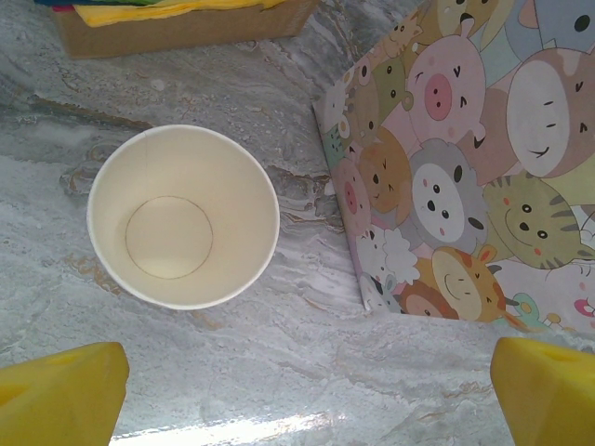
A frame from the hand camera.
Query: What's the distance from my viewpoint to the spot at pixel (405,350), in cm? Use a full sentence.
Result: Measured from the camera, the spot at pixel (405,350) is 36.7 centimeters away.
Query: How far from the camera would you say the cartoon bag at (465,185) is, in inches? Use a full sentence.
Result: The range from the camera to the cartoon bag at (465,185) is 8.1 inches.
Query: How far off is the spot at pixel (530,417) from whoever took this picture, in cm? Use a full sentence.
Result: The spot at pixel (530,417) has a depth from the camera of 7.9 centimeters.
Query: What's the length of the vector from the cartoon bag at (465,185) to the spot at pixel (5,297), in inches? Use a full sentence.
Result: Taking depth into account, the cartoon bag at (465,185) and the spot at pixel (5,297) are 11.8 inches apart.
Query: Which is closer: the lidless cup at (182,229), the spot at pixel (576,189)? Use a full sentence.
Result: Checking the lidless cup at (182,229) against the spot at pixel (576,189), the one with less depth is the spot at pixel (576,189).
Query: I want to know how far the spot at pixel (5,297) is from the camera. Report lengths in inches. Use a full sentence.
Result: The spot at pixel (5,297) sits 9.4 inches from the camera.
